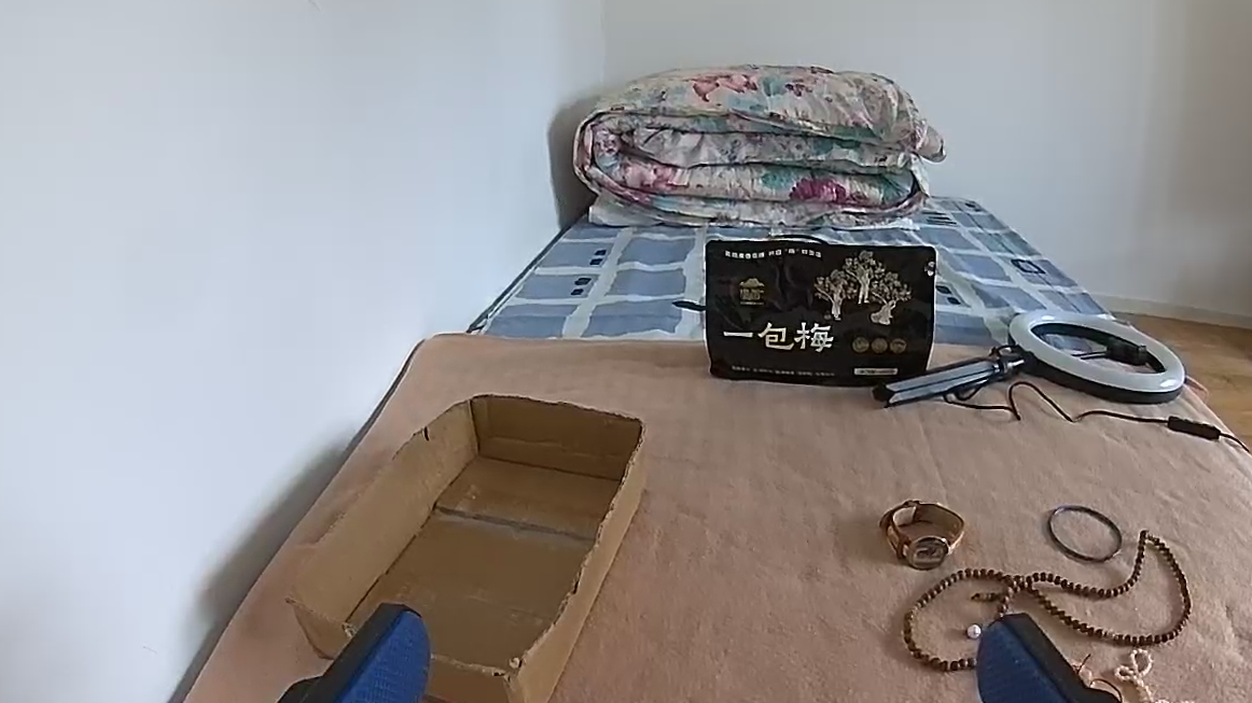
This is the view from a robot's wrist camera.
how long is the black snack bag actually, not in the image 23.4 cm
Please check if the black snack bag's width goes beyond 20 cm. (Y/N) N
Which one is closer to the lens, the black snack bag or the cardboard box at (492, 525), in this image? the cardboard box
